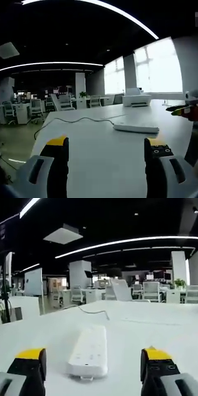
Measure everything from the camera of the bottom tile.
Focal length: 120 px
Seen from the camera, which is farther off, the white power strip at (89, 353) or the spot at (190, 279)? The spot at (190, 279), by depth.
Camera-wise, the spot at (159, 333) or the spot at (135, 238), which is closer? The spot at (159, 333), by the look of it.
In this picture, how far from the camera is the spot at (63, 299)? Maybe 4.47 meters.
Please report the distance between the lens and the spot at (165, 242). The camera is 4.03 meters from the spot at (165, 242).
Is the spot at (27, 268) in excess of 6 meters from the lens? no
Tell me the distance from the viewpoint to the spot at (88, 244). Close to 4.33 meters.
